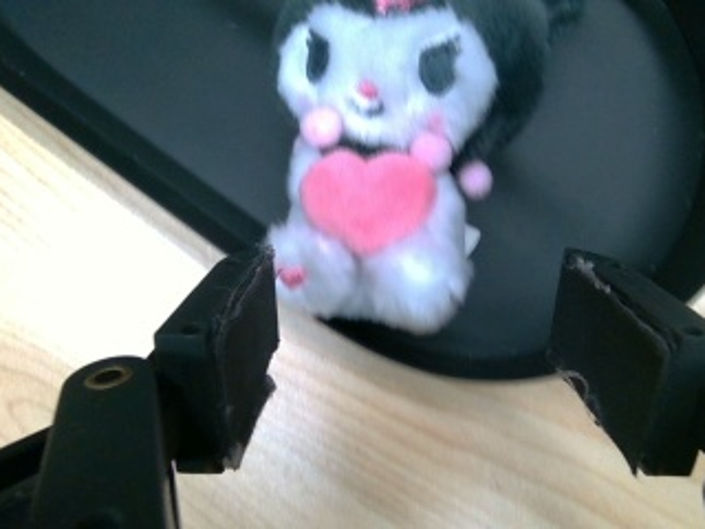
Compared with the point at 71,67, is the point at 659,435 closer to the camera?
a) Yes
b) No
a
Using depth, how far is the point at 247,424 from the point at 256,111?
a) 0.187 m
b) 0.114 m
b
Is the point at 247,424 farther from the camera than the point at 256,111, or is it the other way around?
a) the point at 256,111
b) the point at 247,424
a
The point at 261,190 — depth?
a) 0.099 m
b) 0.163 m
b
Guess how far the point at 335,342 is from the lens.
a) 0.356 m
b) 0.778 m
c) 0.074 m
d) 0.163 m
d
